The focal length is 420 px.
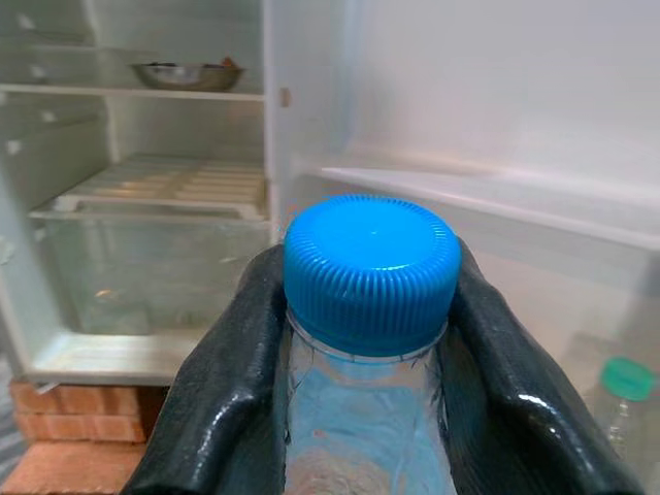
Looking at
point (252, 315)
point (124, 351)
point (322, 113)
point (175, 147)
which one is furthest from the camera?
point (175, 147)

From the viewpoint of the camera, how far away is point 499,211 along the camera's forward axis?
0.270m

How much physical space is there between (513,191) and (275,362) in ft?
0.870

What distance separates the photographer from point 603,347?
0.288m

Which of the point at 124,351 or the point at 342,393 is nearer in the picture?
the point at 342,393

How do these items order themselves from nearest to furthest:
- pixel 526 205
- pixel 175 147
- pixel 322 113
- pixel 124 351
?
1. pixel 526 205
2. pixel 322 113
3. pixel 124 351
4. pixel 175 147

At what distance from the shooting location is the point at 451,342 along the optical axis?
2.86 inches

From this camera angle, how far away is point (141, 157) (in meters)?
0.827

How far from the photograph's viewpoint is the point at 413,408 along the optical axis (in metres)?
0.076

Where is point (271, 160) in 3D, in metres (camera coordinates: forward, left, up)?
(0.333, 0.047, 0.065)

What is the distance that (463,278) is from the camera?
76 millimetres

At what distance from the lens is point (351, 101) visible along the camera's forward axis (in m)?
0.350

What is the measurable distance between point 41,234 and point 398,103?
0.567 metres

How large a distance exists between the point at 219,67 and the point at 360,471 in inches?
22.26

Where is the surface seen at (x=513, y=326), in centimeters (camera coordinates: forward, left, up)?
(6.5, -2.8, -1.3)

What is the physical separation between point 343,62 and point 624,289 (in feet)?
0.846

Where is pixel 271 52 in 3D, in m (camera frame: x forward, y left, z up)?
(0.299, 0.042, 0.136)

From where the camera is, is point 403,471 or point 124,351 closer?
point 403,471

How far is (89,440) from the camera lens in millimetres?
720

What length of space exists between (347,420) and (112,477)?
0.771m

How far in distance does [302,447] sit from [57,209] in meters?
0.654

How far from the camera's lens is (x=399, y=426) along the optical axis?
0.079 metres

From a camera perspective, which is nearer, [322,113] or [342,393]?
[342,393]
